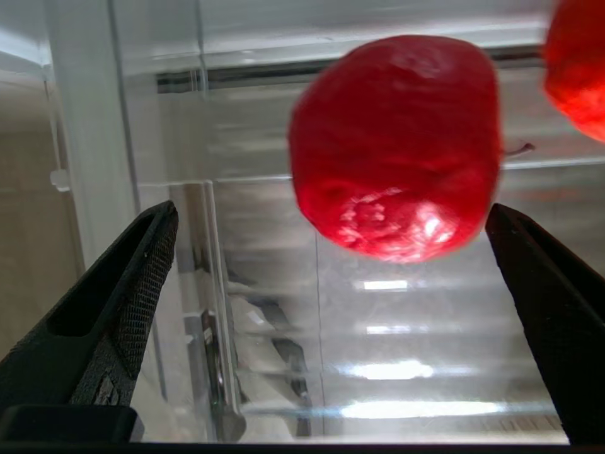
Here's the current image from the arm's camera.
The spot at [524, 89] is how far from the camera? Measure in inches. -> That's 9.4 inches.
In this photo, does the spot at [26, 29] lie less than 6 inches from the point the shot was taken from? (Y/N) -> N
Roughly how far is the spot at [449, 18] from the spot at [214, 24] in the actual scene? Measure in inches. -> Around 4.7 inches, point to point.
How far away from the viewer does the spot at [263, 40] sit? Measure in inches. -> The spot at [263, 40] sits about 8.4 inches away.
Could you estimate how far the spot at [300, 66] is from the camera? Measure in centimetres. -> The spot at [300, 66] sits about 24.4 centimetres away.
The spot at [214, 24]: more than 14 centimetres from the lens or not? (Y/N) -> Y
